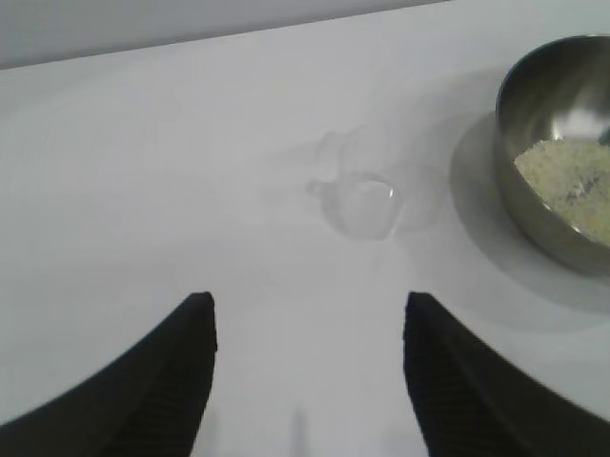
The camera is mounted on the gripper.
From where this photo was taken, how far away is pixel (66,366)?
It's roughly 34.1 centimetres from the lens.

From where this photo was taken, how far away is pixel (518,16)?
It's roughly 53.9 centimetres from the lens.

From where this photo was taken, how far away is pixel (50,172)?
It's roughly 41.9 centimetres from the lens.

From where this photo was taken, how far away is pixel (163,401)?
It's roughly 8.3 centimetres from the lens.

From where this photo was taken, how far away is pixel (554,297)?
It's roughly 37.8 centimetres from the lens.

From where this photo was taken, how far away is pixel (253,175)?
It's roughly 42.4 centimetres from the lens.

